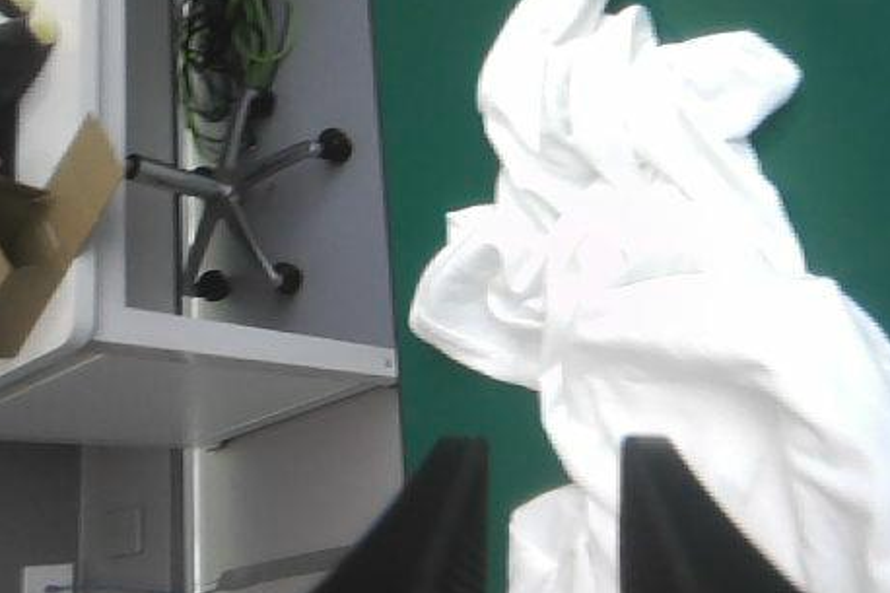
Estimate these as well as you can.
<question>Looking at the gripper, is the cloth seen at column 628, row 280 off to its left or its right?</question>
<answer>Right, as far as I can tell.</answer>
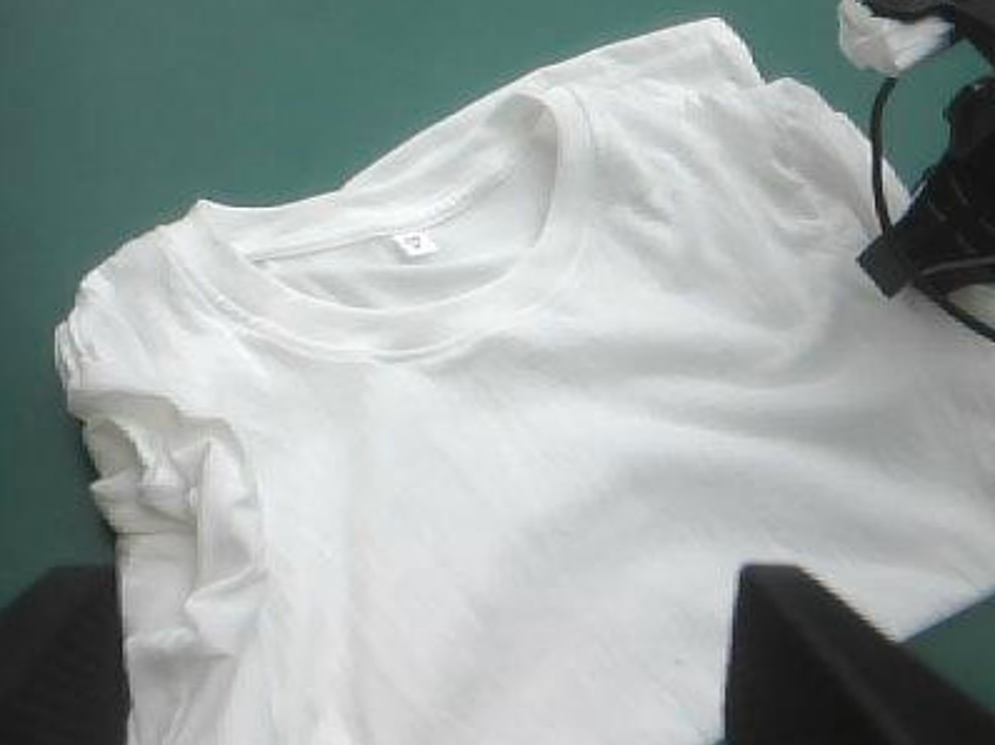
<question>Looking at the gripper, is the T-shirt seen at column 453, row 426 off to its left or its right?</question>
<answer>Right, as far as I can tell.</answer>
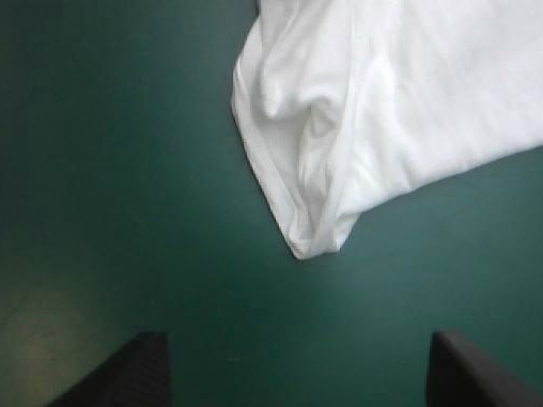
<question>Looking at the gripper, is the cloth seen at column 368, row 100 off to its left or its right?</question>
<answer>Right, as far as I can tell.</answer>
